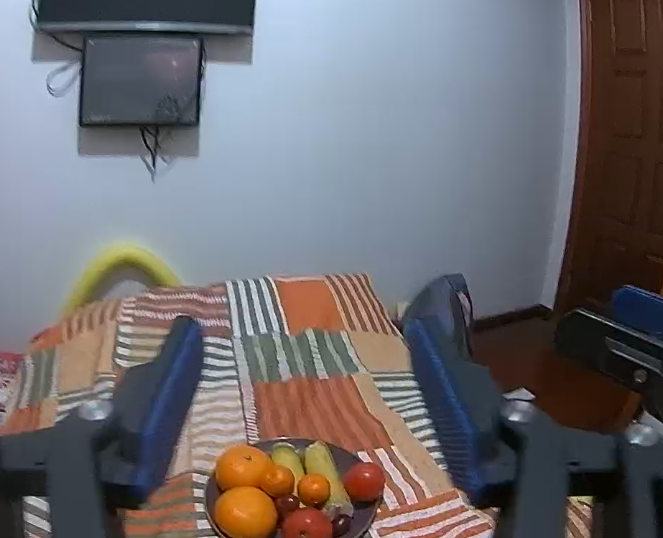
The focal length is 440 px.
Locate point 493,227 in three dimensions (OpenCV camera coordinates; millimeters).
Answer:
(777, -187, 2019)

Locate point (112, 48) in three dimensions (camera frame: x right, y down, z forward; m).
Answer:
(-0.668, -0.656, 1.099)

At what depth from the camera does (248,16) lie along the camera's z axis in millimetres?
1237

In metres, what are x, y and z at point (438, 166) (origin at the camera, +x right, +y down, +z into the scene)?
(0.454, -0.426, 1.787)

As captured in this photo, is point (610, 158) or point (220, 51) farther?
point (610, 158)

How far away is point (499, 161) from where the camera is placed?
1919 mm

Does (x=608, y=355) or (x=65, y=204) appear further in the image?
(x=65, y=204)

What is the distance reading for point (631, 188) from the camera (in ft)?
5.70

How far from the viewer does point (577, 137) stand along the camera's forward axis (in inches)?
78.12

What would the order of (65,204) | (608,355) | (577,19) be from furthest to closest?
(577,19), (65,204), (608,355)

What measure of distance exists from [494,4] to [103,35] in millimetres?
1654

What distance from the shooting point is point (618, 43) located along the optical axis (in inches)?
64.06

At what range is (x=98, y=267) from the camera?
1.34 m

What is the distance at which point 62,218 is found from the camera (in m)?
1.26

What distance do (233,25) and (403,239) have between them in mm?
1071

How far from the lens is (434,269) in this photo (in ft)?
6.39

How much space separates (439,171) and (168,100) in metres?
1.13

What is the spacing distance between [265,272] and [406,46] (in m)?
1.04

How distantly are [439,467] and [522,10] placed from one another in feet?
6.82

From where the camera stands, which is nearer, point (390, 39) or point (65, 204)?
point (65, 204)

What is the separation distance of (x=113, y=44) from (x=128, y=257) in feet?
2.29

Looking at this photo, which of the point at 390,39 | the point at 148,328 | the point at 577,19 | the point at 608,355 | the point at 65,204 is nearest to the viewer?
the point at 608,355

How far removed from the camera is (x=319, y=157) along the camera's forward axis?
5.132ft
